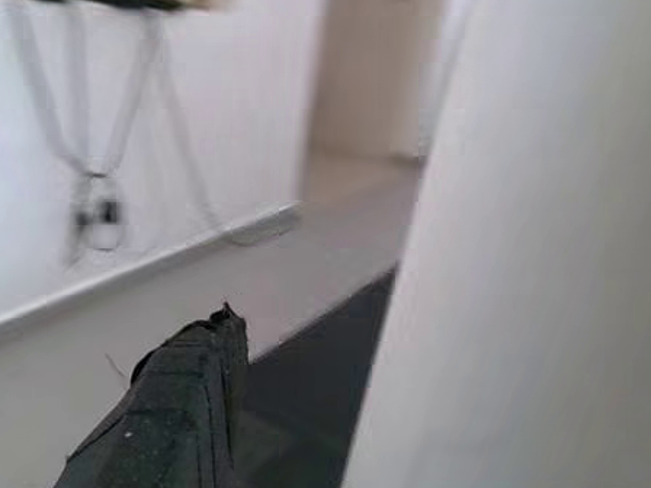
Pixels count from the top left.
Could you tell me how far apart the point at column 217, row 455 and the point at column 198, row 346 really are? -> approx. 1.6 cm
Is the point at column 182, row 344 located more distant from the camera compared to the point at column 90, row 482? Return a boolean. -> true
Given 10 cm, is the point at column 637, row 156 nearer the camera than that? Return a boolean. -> true
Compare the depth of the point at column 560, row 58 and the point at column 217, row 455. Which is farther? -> the point at column 217, row 455
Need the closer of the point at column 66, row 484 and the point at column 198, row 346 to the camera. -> the point at column 66, row 484
